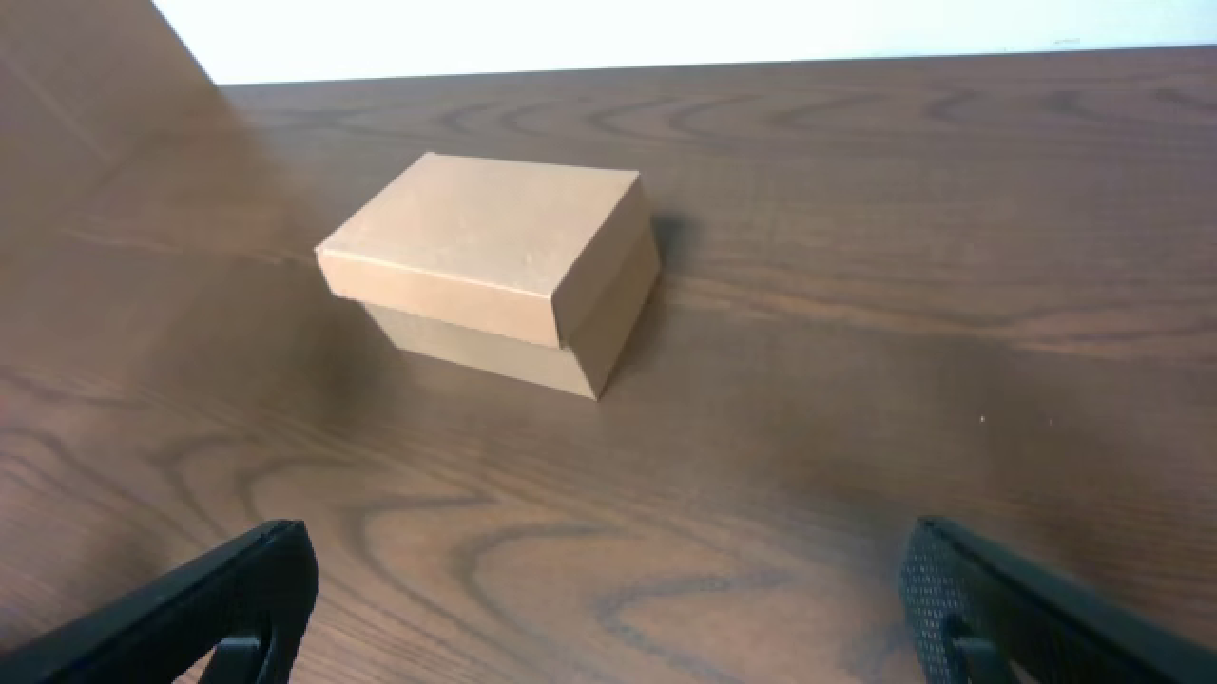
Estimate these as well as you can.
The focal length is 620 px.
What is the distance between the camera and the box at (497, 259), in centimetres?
38.7
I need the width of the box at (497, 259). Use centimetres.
16.0
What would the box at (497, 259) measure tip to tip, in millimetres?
224
